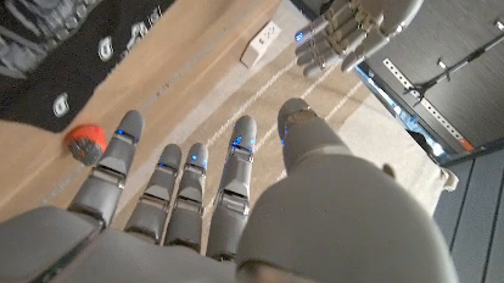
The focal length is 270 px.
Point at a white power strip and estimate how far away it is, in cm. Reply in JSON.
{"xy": [266, 37], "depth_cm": 84.2}
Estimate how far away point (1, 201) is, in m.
0.29
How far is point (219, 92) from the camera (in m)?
0.82
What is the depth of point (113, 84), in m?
0.32
